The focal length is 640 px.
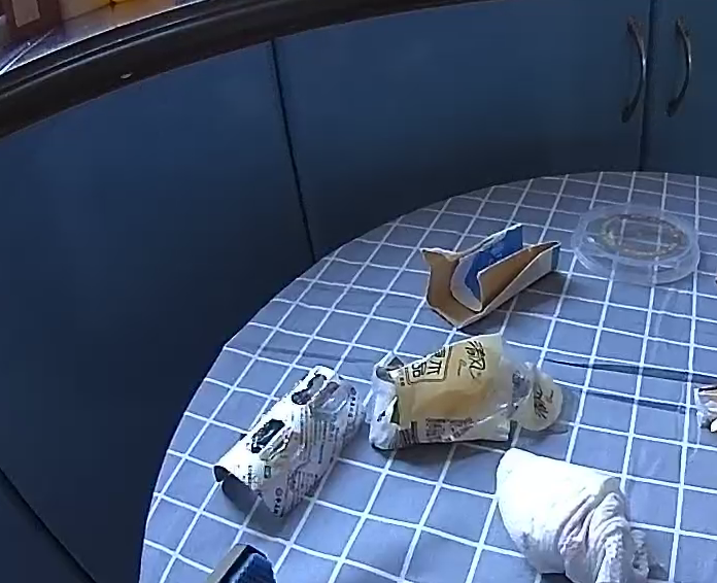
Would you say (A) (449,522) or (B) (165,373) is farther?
(B) (165,373)

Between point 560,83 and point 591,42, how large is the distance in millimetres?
52

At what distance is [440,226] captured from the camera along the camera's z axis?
456 mm

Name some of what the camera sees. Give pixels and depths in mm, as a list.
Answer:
- crumpled white tissue (571, 527): 212 mm

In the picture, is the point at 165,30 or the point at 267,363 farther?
the point at 165,30

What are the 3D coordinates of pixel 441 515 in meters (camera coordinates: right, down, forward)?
(0.033, 0.096, 0.260)

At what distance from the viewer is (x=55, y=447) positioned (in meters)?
0.560

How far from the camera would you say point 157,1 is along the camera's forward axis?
21.23 inches

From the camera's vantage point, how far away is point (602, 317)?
0.347 m

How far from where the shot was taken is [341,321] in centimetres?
38.4

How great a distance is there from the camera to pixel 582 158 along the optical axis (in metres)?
0.615

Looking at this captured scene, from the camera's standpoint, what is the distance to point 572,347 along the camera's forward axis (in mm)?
331

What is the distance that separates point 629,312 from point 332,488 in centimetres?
19.8

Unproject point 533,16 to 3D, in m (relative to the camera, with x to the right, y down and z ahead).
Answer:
(0.140, -0.249, 0.517)

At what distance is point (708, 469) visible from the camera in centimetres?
24.7

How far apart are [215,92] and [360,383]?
0.269 metres

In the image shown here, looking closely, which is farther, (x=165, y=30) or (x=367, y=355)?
(x=165, y=30)

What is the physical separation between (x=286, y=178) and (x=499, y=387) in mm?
303
